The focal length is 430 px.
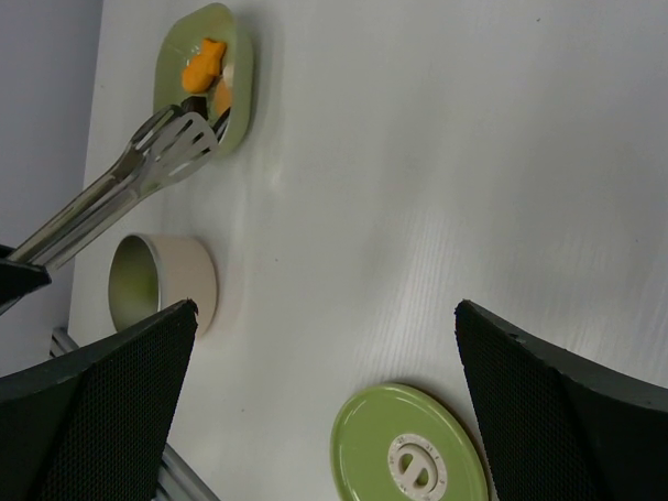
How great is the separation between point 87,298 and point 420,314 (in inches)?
22.40

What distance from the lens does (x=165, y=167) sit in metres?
0.359

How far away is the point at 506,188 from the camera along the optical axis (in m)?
0.248

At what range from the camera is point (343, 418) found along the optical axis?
1.015ft

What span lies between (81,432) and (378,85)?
28.4 centimetres

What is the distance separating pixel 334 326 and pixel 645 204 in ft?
0.695

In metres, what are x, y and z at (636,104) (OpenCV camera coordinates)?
(0.148, -0.071, 0.208)

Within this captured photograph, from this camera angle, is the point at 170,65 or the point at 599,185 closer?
the point at 599,185

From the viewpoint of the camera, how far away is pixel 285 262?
1.207 feet

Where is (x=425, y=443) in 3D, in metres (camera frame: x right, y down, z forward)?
(0.057, 0.121, 0.269)

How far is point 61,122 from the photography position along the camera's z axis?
697 millimetres

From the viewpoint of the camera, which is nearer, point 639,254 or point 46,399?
point 46,399

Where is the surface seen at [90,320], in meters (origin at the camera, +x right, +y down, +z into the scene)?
(-0.367, 0.106, 0.644)

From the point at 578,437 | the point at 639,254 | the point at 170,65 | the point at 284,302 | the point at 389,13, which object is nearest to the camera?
the point at 578,437

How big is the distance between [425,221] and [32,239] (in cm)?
29.2

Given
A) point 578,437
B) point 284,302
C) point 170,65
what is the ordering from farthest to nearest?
1. point 170,65
2. point 284,302
3. point 578,437

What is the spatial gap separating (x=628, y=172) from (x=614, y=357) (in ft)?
0.300

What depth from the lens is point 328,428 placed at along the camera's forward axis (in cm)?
33.3

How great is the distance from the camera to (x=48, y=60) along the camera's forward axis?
66.4 centimetres

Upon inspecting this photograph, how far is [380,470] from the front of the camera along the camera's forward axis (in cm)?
29.1

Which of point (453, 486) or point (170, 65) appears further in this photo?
point (170, 65)

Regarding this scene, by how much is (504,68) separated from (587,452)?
9.28 inches

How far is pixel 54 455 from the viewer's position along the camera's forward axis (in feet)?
0.253
